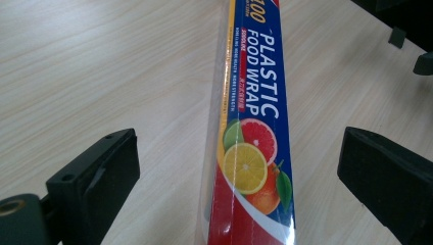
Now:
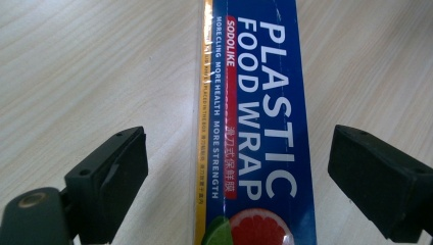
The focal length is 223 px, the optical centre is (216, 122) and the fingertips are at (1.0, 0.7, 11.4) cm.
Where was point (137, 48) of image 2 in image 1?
[177, 49]
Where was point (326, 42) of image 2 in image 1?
[302, 62]
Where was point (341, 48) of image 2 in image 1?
[312, 66]
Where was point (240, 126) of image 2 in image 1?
[248, 79]
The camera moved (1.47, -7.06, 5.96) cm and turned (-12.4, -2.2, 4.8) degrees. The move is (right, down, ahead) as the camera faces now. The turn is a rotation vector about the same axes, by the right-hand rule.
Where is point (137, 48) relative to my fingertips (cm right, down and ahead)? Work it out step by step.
Match in image 1: (177, 49)
Lens distortion: small
Corrected for the turn = (177, 49) rotated by (12.4, 2.2, -4.8) degrees = (174, -5)
Disparity in y = -5 - 48 = -53 px
Pixels from centre = -5 - 122 = -127 px
Depth = (focal length * move down - pixels from centre * move ahead) / disparity = (223 * (-7.06) - (-127) * 5.96) / (-53) = (-1574.38 - (-756.92)) / (-53) = -817.46 / (-53) = 15.4 cm
Right of the camera = (x - centre x) * depth / focal length = (137 - 216) * 15.4 / 223 = -5.5 cm
Down from the camera = (y - centre y) * depth / focal length = (48 - 122) * 15.4 / 223 = -5.1 cm
Offset = (right, down, depth) - fingertips = (-5.5, -5.1, 15.4) - (1.0, 0.7, 11.4) = (-6.5, -5.8, 4.0) cm
Would closing now pinch that exact spot? no
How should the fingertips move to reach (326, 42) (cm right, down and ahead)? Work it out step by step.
Match in image 1: (302, 62)
Lens distortion: small
Corrected for the turn = (302, 62) rotated by (12.4, 2.2, -4.8) degrees = (312, -4)
Disparity in y = -4 - 42 = -46 px
Pixels from centre = -4 - 122 = -126 px
Depth = (focal length * move down - pixels from centre * move ahead) / disparity = (223 * (-7.06) - (-126) * 5.96) / (-46) = (-1574.38 - (-750.96)) / (-46) = -823.42 / (-46) = 17.9 cm
Right of the camera = (x - centre x) * depth / focal length = (326 - 216) * 17.9 / 223 = 8.8 cm
Down from the camera = (y - centre y) * depth / focal length = (42 - 122) * 17.9 / 223 = -6.4 cm
Offset = (right, down, depth) - fingertips = (8.8, -6.4, 17.9) - (1.0, 0.7, 11.4) = (7.8, -7.1, 6.5) cm
Would closing now pinch that exact spot? no
